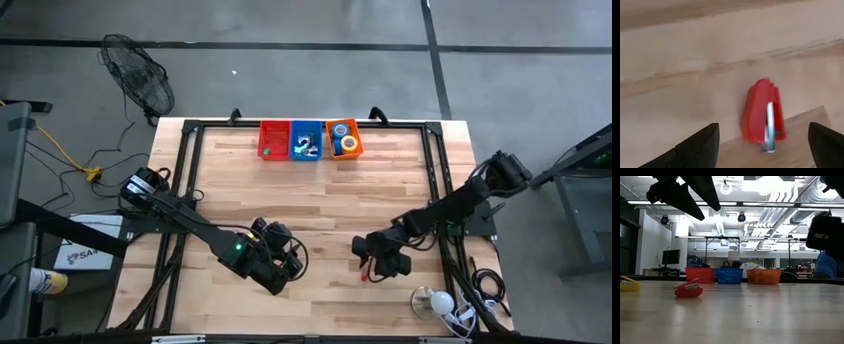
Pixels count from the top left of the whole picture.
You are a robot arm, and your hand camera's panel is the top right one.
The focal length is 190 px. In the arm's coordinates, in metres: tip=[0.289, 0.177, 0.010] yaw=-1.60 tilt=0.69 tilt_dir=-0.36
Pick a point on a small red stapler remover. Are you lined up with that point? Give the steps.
Small red stapler remover: pixel (762, 116)
Spot straight below the gripper: (764, 131)
Offset right in the image ~ -0.002 m
Offset up in the image ~ 0.009 m
Image right, in the arm's axes = (cos(yaw), sin(yaw)) = (cos(-1.60), sin(-1.60)) = (-0.029, -1.000)
Image up, in the arm's axes = (-sin(yaw), cos(yaw)) = (1.000, -0.029)
Move = offset right * image right + offset up * image up = -0.002 * (-0.029, -1.000) + 0.009 * (1.000, -0.029) = (0.009, 0.002) m
New position = tip + move = (0.289, 0.177) + (0.009, 0.002) = (0.298, 0.179) m
Distance to move = sqrt(0.009**2 + 0.002**2) = 0.009 m
Lined up (within 0.02 m)? 0.009 < 0.02, so yes
